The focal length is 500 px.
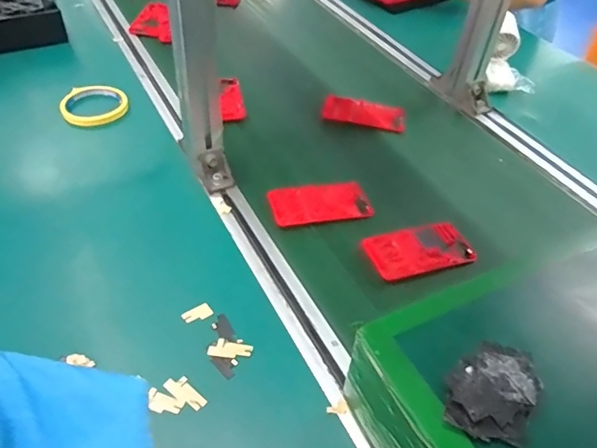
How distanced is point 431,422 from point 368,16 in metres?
0.928

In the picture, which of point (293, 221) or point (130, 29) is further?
point (130, 29)

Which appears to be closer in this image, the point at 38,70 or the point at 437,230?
the point at 437,230

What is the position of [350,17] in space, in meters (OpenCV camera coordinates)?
(0.105, -0.420, 1.010)

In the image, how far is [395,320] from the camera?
1.245 ft

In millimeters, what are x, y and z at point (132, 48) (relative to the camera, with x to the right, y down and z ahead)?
(-286, -303, 857)

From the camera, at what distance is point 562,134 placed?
863 millimetres

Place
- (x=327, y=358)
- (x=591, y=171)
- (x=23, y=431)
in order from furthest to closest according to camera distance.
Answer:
(x=591, y=171), (x=327, y=358), (x=23, y=431)

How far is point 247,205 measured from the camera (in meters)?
0.603

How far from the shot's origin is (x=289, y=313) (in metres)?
0.498

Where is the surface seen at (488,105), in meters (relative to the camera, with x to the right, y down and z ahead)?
(0.302, -0.189, 0.790)

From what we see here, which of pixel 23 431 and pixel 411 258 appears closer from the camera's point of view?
pixel 23 431

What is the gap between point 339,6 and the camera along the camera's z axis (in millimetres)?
1042

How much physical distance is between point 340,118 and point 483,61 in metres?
0.238

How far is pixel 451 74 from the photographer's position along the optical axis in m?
0.792

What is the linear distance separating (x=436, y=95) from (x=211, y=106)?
0.417 meters

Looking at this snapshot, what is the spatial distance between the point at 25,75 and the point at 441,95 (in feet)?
2.227

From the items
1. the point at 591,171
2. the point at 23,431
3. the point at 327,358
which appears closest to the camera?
the point at 23,431

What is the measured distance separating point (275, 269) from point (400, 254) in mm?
145

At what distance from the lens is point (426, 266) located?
561 mm

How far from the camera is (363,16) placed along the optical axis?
40.67 inches

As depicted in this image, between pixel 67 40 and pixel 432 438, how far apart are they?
857mm

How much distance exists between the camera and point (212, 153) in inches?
24.36
